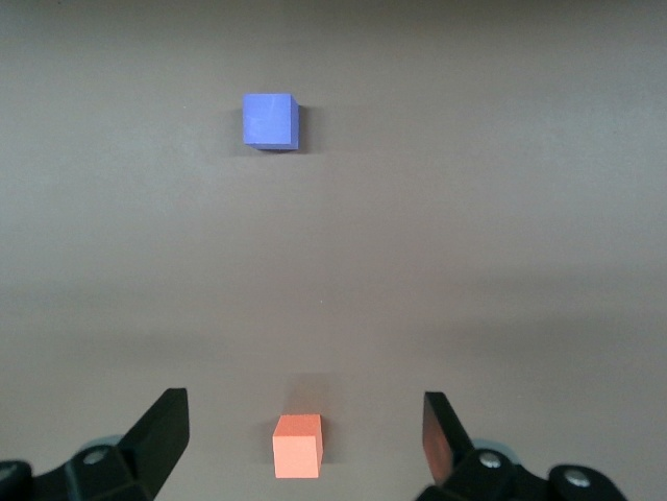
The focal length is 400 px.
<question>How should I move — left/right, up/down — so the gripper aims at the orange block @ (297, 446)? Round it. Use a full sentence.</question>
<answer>Relative to where the gripper currently aims, the orange block @ (297, 446) lies 0.04 m left and 0.25 m down.</answer>
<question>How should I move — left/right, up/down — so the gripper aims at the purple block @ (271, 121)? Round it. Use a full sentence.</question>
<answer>Relative to where the gripper currently aims, the purple block @ (271, 121) lies 0.07 m left and 0.18 m up.</answer>
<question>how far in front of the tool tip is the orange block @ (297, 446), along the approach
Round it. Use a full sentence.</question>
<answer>For the fingertips to be even with the orange block @ (297, 446), the arm must advance 0.37 m.</answer>
